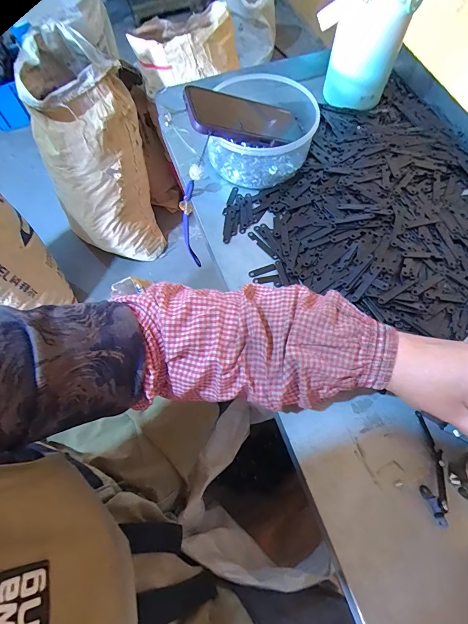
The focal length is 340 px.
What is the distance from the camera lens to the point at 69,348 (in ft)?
0.848

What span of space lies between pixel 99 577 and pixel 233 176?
0.451 meters

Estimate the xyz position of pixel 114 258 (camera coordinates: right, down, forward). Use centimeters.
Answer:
(-48.6, -21.8, 140.3)

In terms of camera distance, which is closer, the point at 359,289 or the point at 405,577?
the point at 405,577

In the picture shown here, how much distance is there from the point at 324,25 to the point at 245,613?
796mm

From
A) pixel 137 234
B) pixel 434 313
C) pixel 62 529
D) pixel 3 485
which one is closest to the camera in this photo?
pixel 3 485

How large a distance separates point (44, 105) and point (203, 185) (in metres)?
0.804

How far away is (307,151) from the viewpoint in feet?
1.566

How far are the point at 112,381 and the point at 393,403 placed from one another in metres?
0.271

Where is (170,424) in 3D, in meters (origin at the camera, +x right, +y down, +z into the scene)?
(-0.093, 0.163, 0.501)

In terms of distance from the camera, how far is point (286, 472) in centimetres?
106.0

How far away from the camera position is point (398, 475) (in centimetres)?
32.0

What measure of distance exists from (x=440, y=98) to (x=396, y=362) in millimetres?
443

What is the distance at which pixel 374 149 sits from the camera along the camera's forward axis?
0.480 meters

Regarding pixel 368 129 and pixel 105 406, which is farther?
pixel 368 129

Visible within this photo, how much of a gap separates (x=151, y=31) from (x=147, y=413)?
135.5 cm

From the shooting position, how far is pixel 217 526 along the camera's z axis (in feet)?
1.968

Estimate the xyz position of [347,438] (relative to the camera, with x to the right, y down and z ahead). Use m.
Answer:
(0.110, 0.122, 0.335)

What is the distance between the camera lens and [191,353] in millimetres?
314

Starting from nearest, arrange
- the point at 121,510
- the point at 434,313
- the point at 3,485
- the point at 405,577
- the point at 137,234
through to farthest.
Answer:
the point at 3,485 → the point at 405,577 → the point at 434,313 → the point at 121,510 → the point at 137,234

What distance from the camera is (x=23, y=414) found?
234 millimetres

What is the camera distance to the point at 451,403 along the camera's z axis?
10.92 inches

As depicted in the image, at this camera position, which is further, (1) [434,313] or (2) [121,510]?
(2) [121,510]
